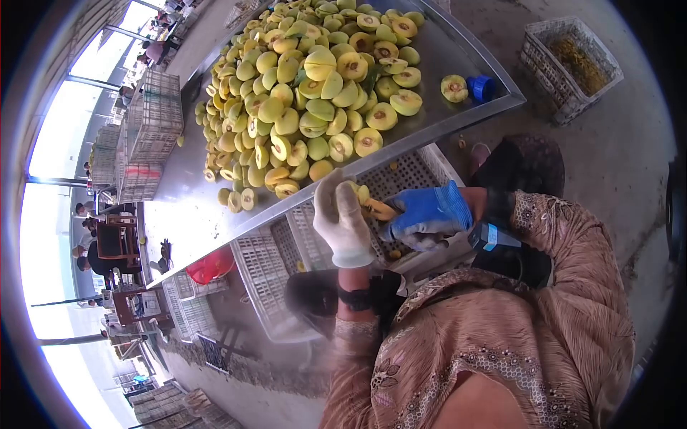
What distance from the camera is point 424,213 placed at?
0.827ft

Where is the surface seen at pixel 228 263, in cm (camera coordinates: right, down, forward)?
(-58.9, 25.8, 94.6)

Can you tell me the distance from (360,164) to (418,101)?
17.6 centimetres

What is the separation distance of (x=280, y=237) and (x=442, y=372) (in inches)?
37.09

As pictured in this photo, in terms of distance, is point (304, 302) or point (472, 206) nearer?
point (472, 206)

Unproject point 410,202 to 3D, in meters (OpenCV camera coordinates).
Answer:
(0.076, -0.011, 0.267)

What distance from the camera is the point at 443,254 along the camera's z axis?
0.724 meters

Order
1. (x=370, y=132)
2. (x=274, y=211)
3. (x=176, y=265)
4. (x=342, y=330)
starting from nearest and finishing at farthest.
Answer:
(x=342, y=330), (x=370, y=132), (x=274, y=211), (x=176, y=265)

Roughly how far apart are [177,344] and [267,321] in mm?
2007

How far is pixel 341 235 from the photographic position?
10.85 inches

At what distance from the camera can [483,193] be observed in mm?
237

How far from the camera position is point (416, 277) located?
0.767m

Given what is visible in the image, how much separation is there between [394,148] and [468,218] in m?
0.198

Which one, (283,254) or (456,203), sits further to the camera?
(283,254)

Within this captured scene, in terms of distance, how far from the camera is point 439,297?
1.103ft

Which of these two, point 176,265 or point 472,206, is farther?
point 176,265

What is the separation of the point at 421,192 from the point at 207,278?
41.75 inches

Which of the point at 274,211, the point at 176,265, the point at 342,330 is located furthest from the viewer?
the point at 176,265

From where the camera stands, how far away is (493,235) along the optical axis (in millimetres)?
212

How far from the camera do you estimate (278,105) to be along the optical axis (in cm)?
39.9

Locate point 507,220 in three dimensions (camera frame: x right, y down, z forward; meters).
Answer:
(0.198, 0.012, 0.224)

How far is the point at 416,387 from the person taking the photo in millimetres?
174

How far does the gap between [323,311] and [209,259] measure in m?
0.701
